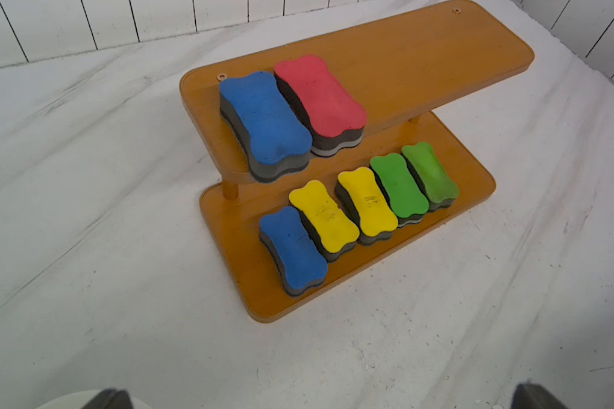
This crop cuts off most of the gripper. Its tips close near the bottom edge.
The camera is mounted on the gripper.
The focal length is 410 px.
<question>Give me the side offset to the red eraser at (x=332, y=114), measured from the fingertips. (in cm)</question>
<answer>Looks like 1.4 centimeters right.</answer>
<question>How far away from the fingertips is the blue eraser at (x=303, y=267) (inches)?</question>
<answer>I estimate 9.4 inches.</answer>
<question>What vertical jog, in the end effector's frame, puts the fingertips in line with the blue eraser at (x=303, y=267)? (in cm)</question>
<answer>Move 12.7 centimeters down.</answer>
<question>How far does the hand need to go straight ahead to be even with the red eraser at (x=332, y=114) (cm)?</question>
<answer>Close to 17.4 centimeters.</answer>
